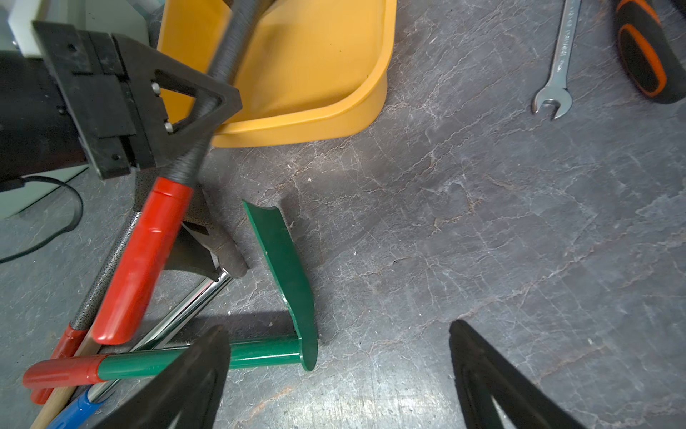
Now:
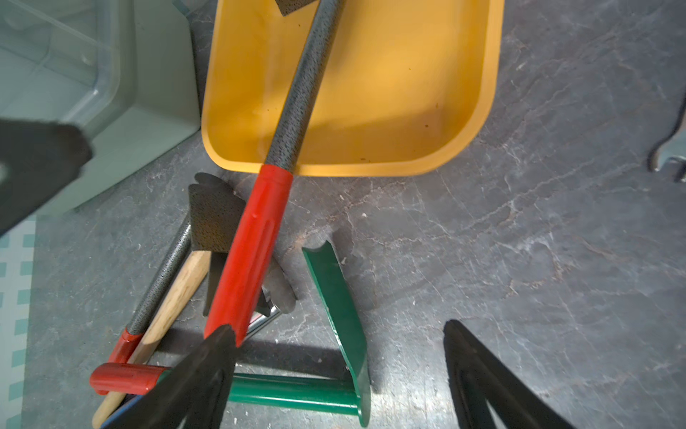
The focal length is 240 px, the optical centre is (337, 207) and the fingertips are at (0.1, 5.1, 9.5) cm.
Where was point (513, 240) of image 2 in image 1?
[435, 184]
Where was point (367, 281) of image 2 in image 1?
[313, 240]
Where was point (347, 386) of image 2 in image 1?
[292, 337]
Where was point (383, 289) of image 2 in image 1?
[328, 244]
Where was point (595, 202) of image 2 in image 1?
[495, 144]
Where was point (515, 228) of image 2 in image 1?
[435, 174]
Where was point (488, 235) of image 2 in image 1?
[414, 183]
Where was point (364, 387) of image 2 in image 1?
[310, 338]
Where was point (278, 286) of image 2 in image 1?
[230, 258]
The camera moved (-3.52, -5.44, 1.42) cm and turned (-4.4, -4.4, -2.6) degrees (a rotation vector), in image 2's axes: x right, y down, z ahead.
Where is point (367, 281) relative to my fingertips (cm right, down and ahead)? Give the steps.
In image 1: (313, 240)
Lens distortion: small
Without the rotation = (313, 240) rotated by (4.4, 4.4, 2.6) degrees = (331, 221)
Shift in y = 221 - 281 = -60 px
Pixels from centre = 221 - 207 = 14 px
Depth = (focal length * move down - pixels from centre * move ahead) / shift = (240 * (-5.44) - 14 * 1.42) / (-60) = (-1305.6 - 19.88) / (-60) = -1325.48 / (-60) = 22.1 cm
Right of the camera ≈ 2.8 cm
Down from the camera ≈ 6.4 cm
Offset = (right, down, depth) - fingertips = (2.8, 6.4, 22.1) - (0.1, 5.1, 9.5) = (2.7, 1.3, 12.6) cm
Would closing now pinch that exact spot? no
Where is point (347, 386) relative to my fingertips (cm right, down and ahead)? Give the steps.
In image 1: (292, 337)
Lens distortion: small
Without the rotation = (292, 337) rotated by (4.4, 4.4, 2.6) degrees = (307, 311)
Shift in y = 311 - 386 = -75 px
Pixels from centre = 311 - 207 = 104 px
Depth = (focal length * move down - pixels from centre * move ahead) / shift = (240 * (-5.44) - 104 * 1.42) / (-75) = (-1305.6 - 147.68) / (-75) = -1453.28 / (-75) = 19.4 cm
Right of the camera ≈ 0.8 cm
Down from the camera ≈ 13.4 cm
Offset = (right, down, depth) - fingertips = (0.8, 13.4, 19.4) - (0.1, 5.1, 9.5) = (0.7, 8.3, 9.9) cm
Would closing now pinch that exact spot? no
